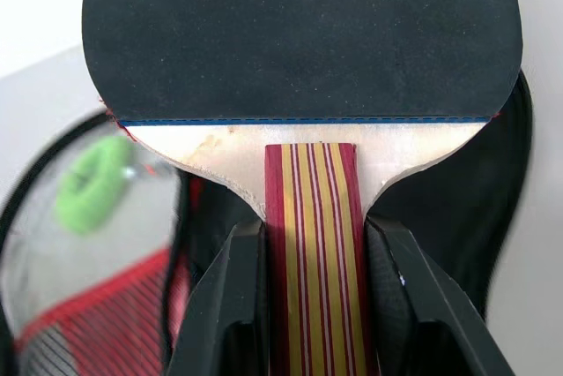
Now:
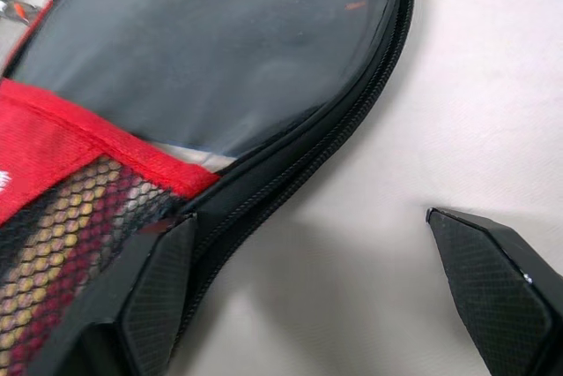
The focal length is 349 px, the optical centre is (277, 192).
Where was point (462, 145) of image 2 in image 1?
out of view
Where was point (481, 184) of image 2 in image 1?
out of view
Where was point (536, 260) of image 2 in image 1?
on the gripper
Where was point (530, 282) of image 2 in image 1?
on the gripper
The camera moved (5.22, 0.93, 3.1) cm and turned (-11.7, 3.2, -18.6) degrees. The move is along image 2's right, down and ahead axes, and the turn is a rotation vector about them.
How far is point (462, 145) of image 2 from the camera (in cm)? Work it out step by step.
In image 1: out of view, so can't triangulate
Estimated depth ≈ 10.8 cm
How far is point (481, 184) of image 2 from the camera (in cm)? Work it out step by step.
In image 1: out of view, so can't triangulate
Estimated depth ≈ 10.2 cm
